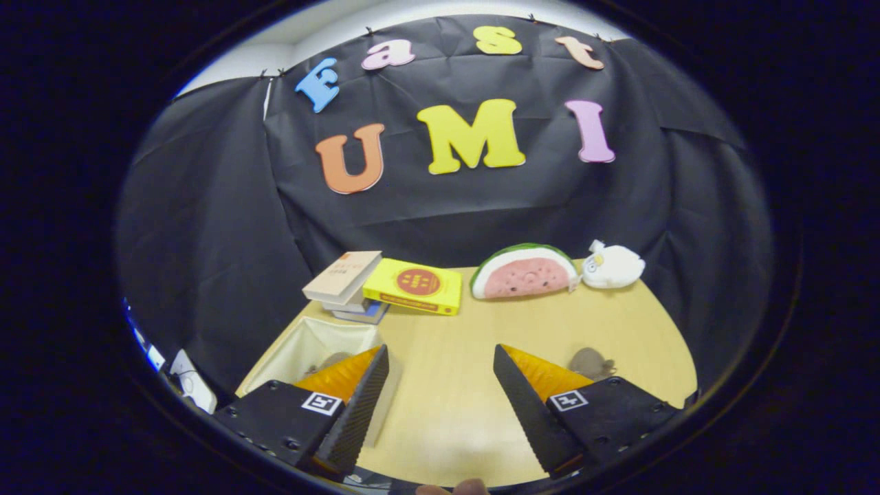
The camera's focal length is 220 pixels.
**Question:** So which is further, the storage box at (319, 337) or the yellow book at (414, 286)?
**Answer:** I think the yellow book.

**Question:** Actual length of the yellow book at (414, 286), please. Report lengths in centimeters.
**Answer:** Best guess, 26.2 cm.

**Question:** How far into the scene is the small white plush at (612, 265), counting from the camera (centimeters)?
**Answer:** Depth: 48.2 cm.

